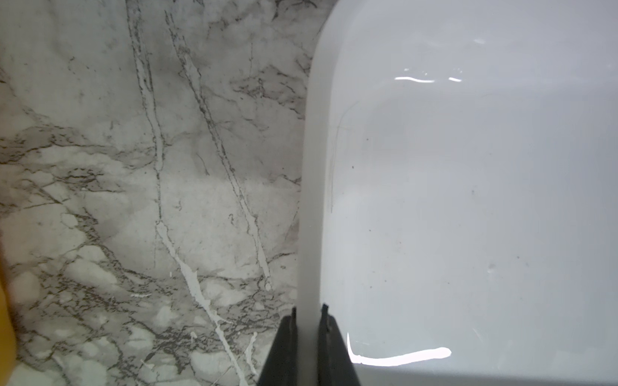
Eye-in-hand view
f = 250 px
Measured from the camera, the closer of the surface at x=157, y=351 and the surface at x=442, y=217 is the surface at x=442, y=217.
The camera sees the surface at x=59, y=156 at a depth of 15.1cm.
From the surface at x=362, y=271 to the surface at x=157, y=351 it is 14.5cm.
